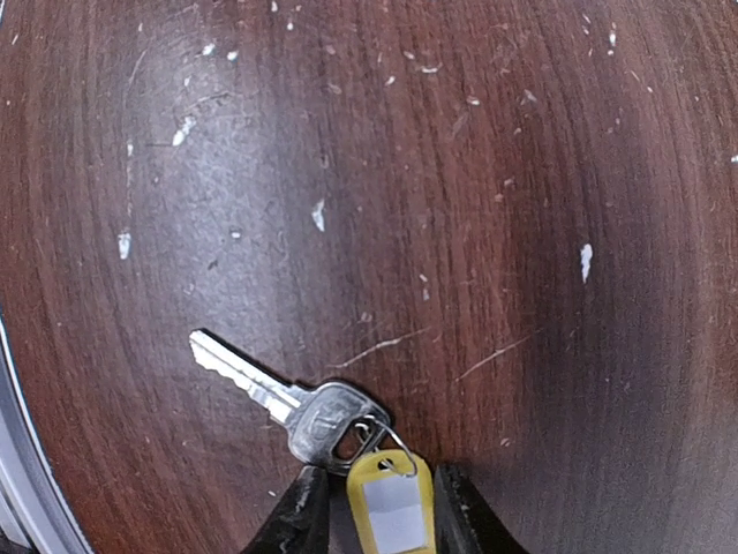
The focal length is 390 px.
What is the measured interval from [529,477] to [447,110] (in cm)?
9.7

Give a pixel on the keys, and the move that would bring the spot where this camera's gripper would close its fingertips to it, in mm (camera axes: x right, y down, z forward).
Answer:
(329, 421), offset (-13, -19, -2)

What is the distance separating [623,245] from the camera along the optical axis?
8.5 centimetres

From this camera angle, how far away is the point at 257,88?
8.2 centimetres

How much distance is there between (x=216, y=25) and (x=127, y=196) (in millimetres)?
50

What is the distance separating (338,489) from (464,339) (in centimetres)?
5.2

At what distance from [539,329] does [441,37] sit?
0.073m

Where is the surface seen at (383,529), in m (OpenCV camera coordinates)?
(0.002, 0.067, 0.088)

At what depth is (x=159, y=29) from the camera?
81 mm

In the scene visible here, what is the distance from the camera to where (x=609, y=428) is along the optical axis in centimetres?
9.0

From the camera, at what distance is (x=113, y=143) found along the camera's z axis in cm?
8.5

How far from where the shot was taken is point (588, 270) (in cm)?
8.5

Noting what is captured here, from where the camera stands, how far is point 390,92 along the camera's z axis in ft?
0.269

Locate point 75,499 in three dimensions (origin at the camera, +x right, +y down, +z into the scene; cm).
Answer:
(-11.2, 8.5, 10.0)

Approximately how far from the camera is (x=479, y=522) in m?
0.064
